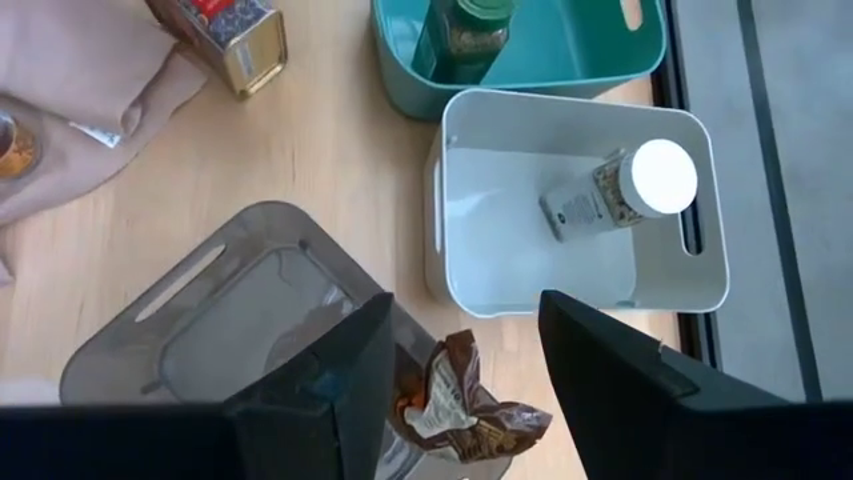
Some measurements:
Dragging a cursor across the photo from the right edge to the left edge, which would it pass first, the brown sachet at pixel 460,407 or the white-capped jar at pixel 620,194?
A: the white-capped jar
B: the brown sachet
A
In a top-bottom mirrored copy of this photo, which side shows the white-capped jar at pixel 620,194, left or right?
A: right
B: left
A
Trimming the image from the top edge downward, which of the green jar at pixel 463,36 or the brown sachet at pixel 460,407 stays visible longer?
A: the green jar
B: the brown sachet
B
